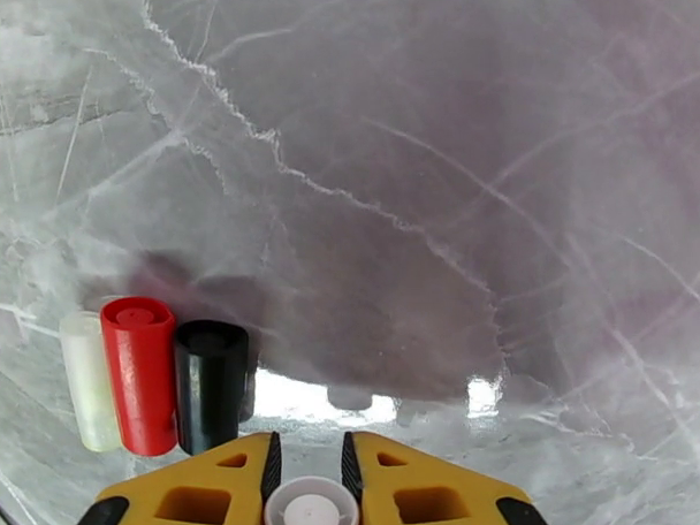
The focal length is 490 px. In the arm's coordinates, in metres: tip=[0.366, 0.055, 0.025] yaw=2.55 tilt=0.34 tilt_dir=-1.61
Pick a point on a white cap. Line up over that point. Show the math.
White cap: at (311, 522)
Going straight down, the gripper lands at: (319, 450)
Offset right in the image ≈ 0.003 m
Offset up in the image ≈ 0.004 m
Image right, in the arm's axes = (cos(yaw), sin(yaw)) = (cos(2.55), sin(2.55)) = (-0.830, 0.558)
Image up, in the arm's axes = (-sin(yaw), cos(yaw)) = (-0.558, -0.830)
Move = offset right × image right + offset up × image up = 0.003 × (-0.830, 0.558) + 0.004 × (-0.558, -0.830) = (-0.005, -0.002) m
New position = tip + move = (0.366, 0.055) + (-0.005, -0.002) = (0.361, 0.053) m
Distance to move = √((-0.005)² + (-0.002)²) = 0.005 m
Lined up to begin with (within 0.02 m)? 0.005 < 0.02, so yes
